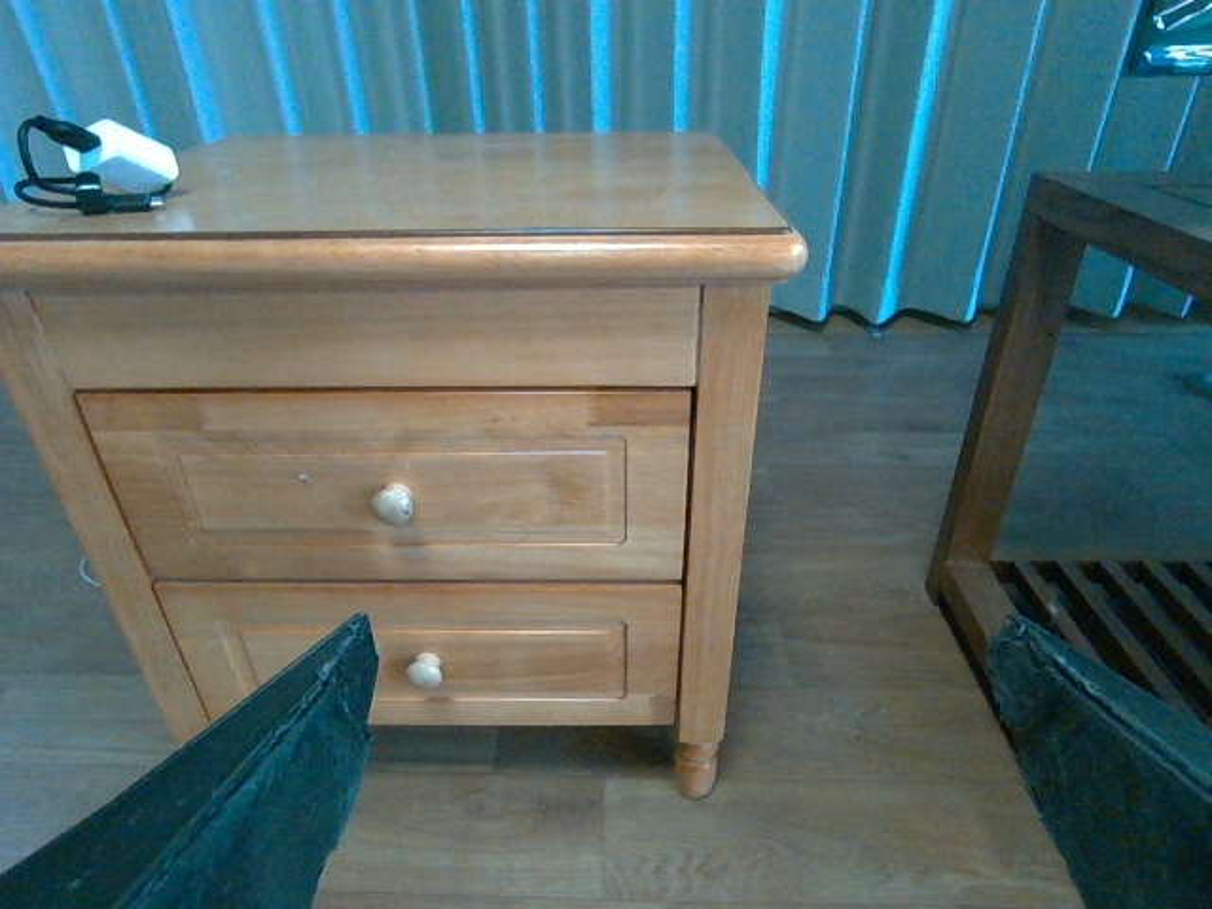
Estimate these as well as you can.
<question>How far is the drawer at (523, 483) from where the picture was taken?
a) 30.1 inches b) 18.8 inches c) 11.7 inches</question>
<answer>b</answer>
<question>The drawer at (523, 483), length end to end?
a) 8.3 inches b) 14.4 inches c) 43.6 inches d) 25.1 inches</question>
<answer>b</answer>
